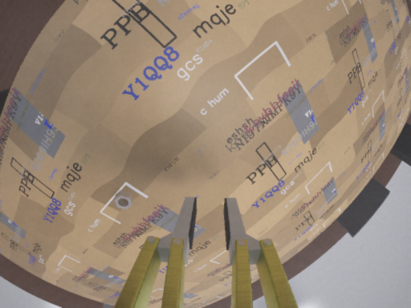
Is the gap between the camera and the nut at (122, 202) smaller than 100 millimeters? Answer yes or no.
No.
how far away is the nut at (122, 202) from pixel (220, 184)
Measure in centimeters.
10.2
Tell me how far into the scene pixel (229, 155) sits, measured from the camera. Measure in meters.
0.171
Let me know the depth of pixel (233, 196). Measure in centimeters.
19.9
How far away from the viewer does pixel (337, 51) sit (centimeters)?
14.6
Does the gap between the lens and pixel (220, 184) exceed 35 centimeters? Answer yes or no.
No.
